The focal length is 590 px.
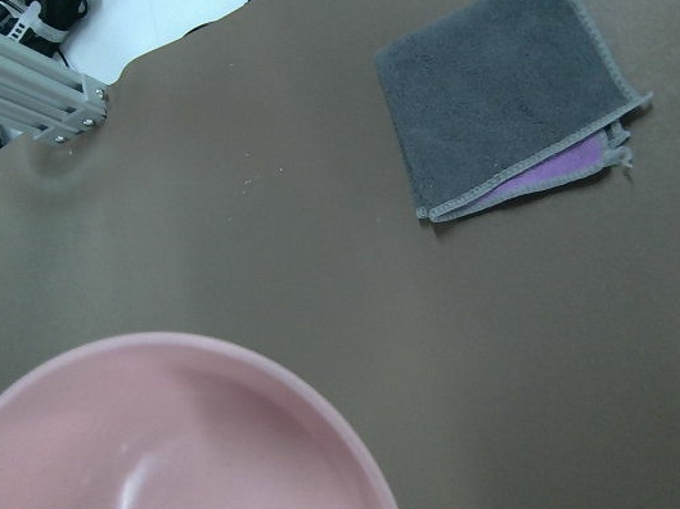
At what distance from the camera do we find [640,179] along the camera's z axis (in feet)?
1.03

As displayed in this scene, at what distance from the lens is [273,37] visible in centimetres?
43.6

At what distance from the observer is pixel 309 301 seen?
1.291 feet

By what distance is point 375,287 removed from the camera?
1.225 ft

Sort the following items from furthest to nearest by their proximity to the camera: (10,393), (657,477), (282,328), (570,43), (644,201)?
(282,328), (570,43), (644,201), (657,477), (10,393)

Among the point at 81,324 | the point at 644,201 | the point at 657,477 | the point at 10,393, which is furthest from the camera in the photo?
the point at 81,324

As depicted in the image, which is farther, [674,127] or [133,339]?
[674,127]

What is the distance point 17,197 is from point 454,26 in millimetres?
409

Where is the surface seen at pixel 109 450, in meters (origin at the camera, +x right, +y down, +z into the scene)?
(-0.073, 0.063, 0.190)

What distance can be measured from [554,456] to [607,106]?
0.19 metres

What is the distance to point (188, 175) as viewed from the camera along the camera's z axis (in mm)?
455

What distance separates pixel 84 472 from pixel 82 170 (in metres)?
0.37

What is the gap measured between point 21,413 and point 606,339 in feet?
0.88

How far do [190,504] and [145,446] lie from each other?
23 mm

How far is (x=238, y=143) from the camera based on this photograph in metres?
0.44

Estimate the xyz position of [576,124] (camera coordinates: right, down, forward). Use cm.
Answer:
(13.0, -7.2, 32.6)

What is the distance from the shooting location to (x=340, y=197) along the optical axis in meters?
0.39

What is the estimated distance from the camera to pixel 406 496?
0.35 metres

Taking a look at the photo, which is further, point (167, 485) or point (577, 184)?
point (577, 184)

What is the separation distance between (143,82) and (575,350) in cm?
38.4

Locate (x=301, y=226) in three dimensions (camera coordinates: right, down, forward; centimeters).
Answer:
(-2.6, -1.9, 40.4)

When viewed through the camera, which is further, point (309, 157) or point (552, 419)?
point (309, 157)

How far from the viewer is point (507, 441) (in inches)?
12.78
